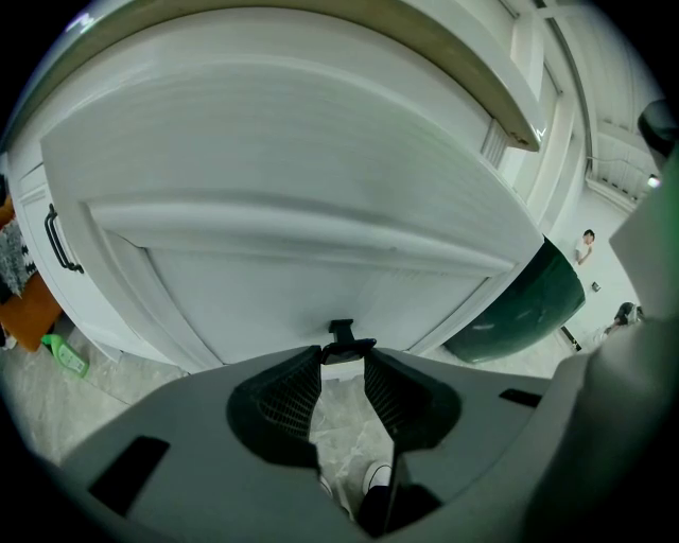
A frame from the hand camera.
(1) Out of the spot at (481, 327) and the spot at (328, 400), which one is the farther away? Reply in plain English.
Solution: Of the two, the spot at (481, 327) and the spot at (328, 400), the farther is the spot at (481, 327).
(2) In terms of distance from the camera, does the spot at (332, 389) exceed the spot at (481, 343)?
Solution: No.
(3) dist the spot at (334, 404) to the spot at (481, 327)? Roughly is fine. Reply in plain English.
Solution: Straight-line distance, the spot at (334, 404) to the spot at (481, 327): 0.67 metres.
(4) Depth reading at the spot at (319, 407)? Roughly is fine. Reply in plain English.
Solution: The estimated depth of the spot at (319, 407) from the camera is 0.40 metres.
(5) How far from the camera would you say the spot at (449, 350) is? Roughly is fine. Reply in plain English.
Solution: The estimated depth of the spot at (449, 350) from the camera is 0.70 metres.
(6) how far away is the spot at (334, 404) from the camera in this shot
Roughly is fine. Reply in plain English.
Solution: From the viewpoint of this photo, the spot at (334, 404) is 0.42 metres away.
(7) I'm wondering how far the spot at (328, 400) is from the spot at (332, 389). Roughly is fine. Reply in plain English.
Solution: Measured point to point, the spot at (332, 389) and the spot at (328, 400) are 0.04 metres apart.
